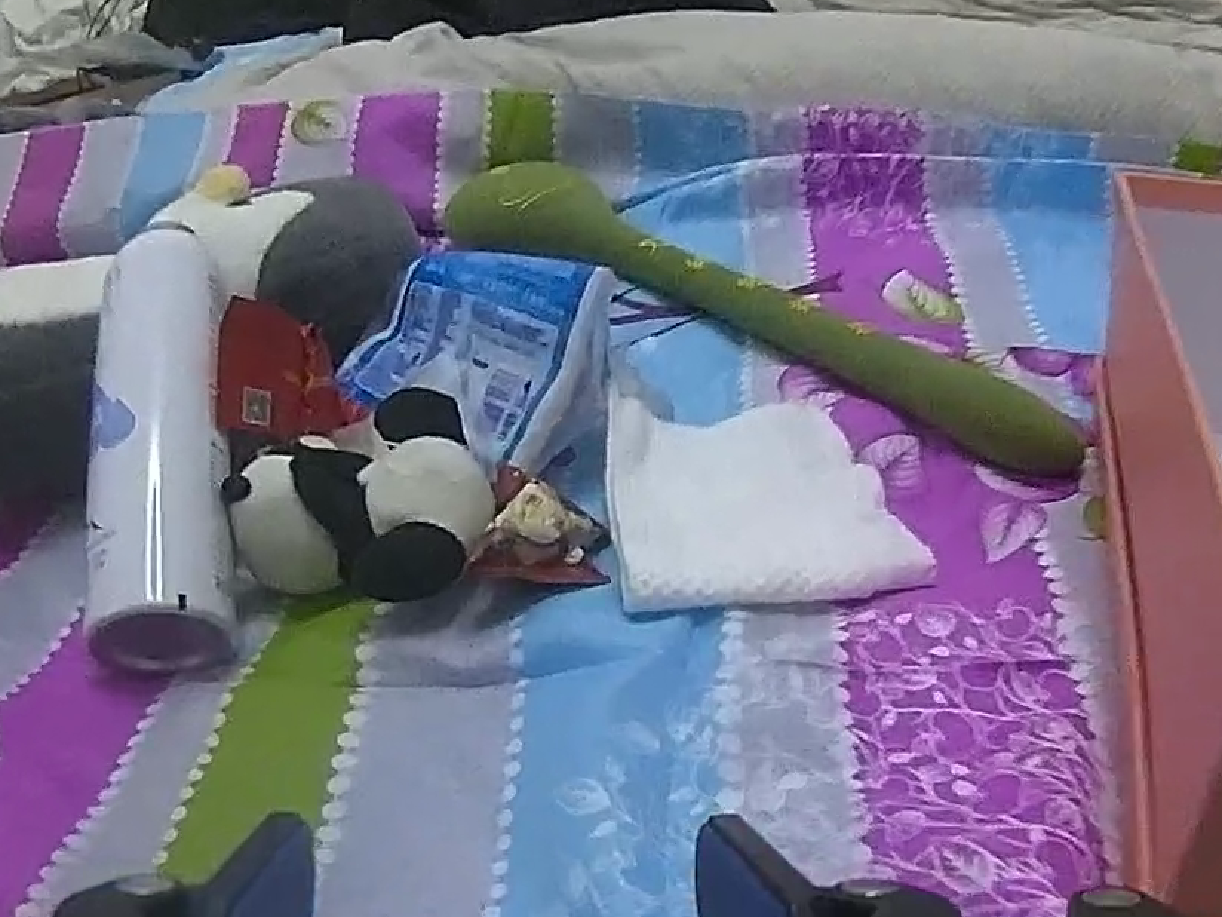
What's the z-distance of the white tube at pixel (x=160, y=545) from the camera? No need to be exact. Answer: 40 centimetres.
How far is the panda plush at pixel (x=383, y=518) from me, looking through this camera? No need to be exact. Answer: 41 centimetres.
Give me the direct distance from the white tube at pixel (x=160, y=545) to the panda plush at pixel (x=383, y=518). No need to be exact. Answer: 8 centimetres.
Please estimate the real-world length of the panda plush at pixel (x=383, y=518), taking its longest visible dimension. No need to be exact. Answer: 10 centimetres.
